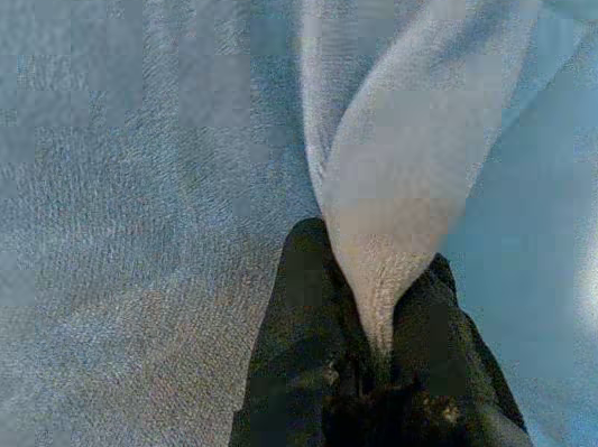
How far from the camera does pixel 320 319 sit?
6.5 cm

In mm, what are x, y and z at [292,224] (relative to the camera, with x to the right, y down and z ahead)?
(-1, 0, 95)

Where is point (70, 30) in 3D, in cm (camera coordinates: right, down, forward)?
(-4.0, -3.4, 8.0)

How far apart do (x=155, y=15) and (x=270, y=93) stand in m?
0.03

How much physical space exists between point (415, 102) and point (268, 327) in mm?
45

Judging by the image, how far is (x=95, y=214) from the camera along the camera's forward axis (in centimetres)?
9.2

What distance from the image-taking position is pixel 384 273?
0.220 ft

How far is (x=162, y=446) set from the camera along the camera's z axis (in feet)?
0.29

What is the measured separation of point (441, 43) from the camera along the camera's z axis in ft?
0.26

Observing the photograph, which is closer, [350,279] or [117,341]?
[350,279]

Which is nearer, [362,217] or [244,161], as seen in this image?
[362,217]

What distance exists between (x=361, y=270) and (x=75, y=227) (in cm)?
5.9

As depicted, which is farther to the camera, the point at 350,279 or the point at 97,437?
the point at 97,437

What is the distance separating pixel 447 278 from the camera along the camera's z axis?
6.8 cm

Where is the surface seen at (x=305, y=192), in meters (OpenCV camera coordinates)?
(0.001, -0.007, 0.094)

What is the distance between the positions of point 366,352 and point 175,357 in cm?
4.5

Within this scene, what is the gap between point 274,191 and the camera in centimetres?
9.5

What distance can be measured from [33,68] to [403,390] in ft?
0.27

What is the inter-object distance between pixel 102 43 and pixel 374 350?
0.233 ft

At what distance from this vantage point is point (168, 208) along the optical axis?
9.4cm

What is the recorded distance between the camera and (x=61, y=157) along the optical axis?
88mm
